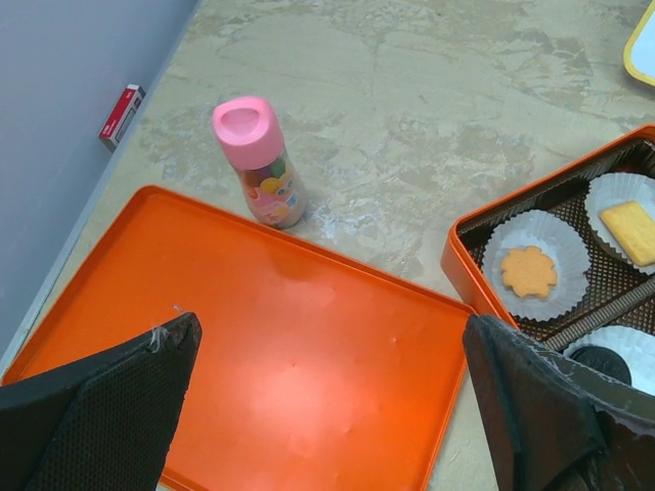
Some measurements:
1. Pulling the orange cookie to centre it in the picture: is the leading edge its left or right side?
left
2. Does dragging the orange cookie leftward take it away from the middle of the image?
no
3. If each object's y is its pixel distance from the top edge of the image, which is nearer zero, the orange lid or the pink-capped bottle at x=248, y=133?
the pink-capped bottle
